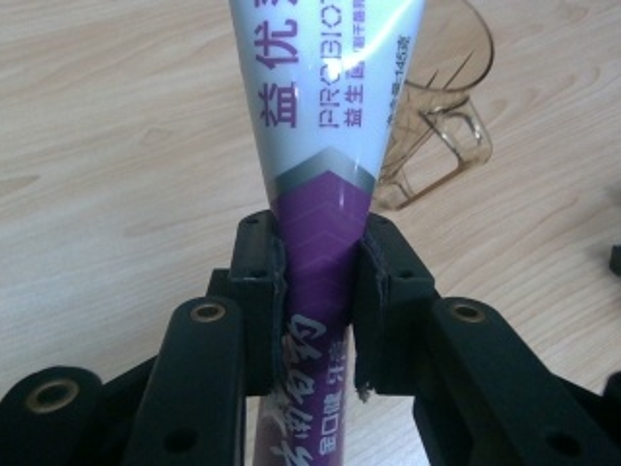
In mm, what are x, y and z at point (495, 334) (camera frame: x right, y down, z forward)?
(29, 16, 70)

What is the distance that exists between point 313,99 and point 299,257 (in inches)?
1.28

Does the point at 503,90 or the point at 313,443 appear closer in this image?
the point at 313,443

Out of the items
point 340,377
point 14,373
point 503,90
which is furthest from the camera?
point 503,90

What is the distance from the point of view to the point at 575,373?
0.276m

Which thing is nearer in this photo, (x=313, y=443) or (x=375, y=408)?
(x=313, y=443)

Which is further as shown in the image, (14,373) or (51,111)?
(51,111)

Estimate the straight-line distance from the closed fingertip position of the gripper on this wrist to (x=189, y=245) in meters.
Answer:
0.149

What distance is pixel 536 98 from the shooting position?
365 mm

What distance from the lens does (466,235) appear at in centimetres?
29.5

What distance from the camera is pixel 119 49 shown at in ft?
0.926

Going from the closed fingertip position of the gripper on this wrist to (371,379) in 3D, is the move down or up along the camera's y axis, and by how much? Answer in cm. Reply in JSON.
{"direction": "down", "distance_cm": 2.7}

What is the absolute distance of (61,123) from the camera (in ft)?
0.823

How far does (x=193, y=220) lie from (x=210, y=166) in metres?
0.040

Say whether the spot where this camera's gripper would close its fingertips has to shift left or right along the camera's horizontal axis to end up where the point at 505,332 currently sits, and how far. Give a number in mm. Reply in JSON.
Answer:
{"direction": "right", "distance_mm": 31}

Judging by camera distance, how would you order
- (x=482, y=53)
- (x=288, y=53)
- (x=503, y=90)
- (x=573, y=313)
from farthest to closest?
(x=503, y=90) > (x=573, y=313) > (x=482, y=53) > (x=288, y=53)

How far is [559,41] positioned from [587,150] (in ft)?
0.388

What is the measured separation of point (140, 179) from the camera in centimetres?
25.1

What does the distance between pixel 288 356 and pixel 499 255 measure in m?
0.238

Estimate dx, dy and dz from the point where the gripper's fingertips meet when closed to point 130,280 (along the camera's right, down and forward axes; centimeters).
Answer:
(-10.0, 2.5, 11.5)

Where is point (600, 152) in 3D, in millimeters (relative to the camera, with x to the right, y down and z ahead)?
(232, -65, 359)

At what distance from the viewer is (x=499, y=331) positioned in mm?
71

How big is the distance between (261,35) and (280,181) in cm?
2.7

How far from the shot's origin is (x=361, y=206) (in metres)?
0.089

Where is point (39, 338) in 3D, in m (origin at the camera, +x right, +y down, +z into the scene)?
(-0.139, 0.055, 0.204)

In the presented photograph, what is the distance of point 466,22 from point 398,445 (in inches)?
9.01

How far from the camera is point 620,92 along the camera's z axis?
39.4cm
